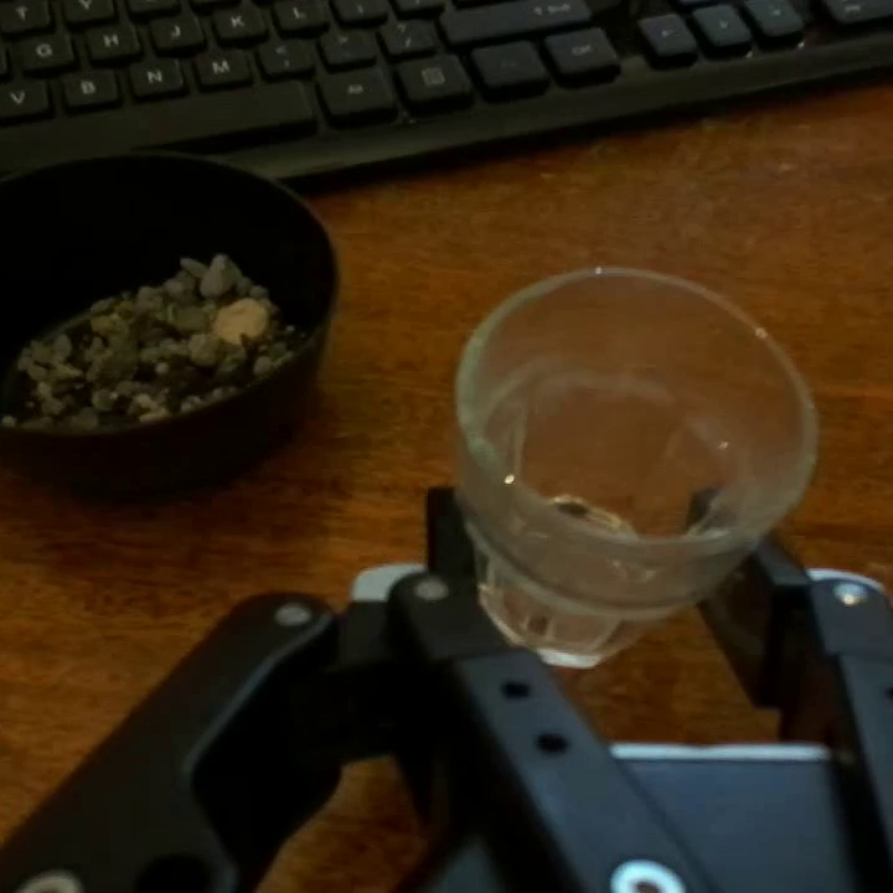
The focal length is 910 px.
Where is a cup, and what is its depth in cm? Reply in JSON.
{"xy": [636, 413], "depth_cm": 16.8}
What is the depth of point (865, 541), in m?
0.200
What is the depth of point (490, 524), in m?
0.138
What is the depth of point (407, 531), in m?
0.199
